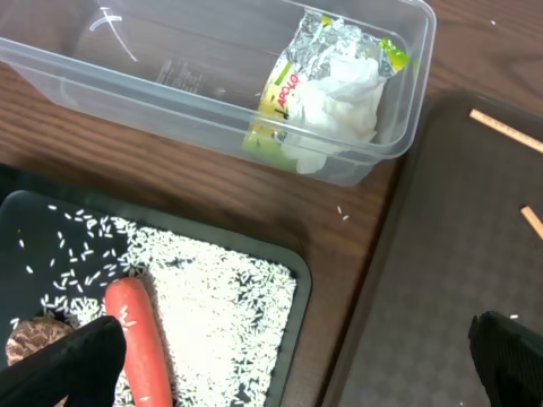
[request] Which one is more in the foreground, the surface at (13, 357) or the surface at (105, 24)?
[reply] surface at (13, 357)
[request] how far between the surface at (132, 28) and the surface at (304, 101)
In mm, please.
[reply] 203
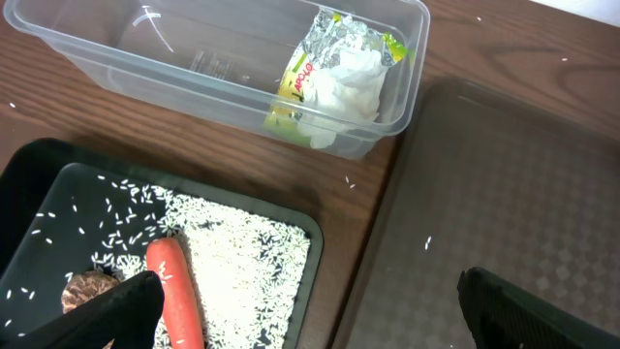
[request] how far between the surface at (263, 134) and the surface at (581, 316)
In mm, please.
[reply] 357
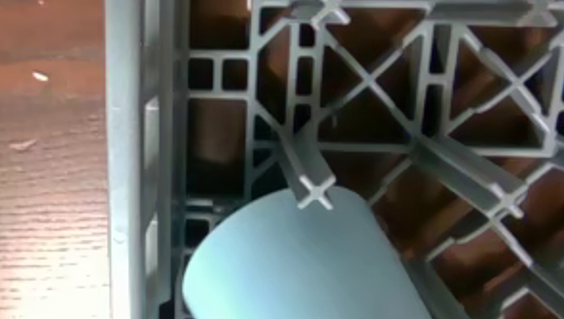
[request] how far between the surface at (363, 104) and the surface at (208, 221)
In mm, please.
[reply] 79
